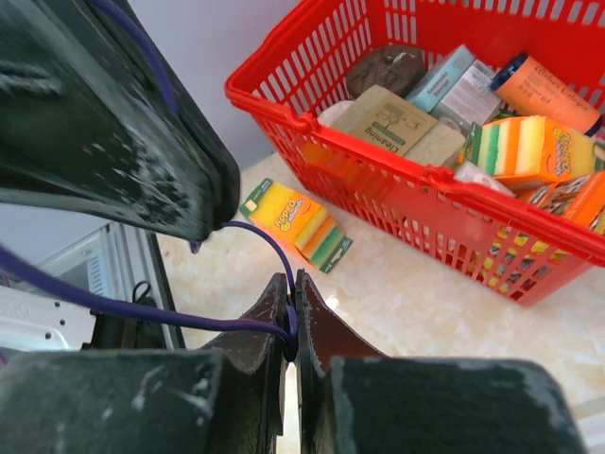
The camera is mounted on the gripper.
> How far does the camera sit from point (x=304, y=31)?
Looks like 19.8 inches.
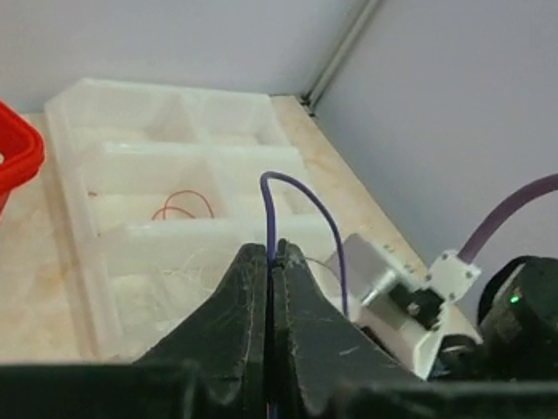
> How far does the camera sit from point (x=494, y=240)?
Looks like 37.2 inches.
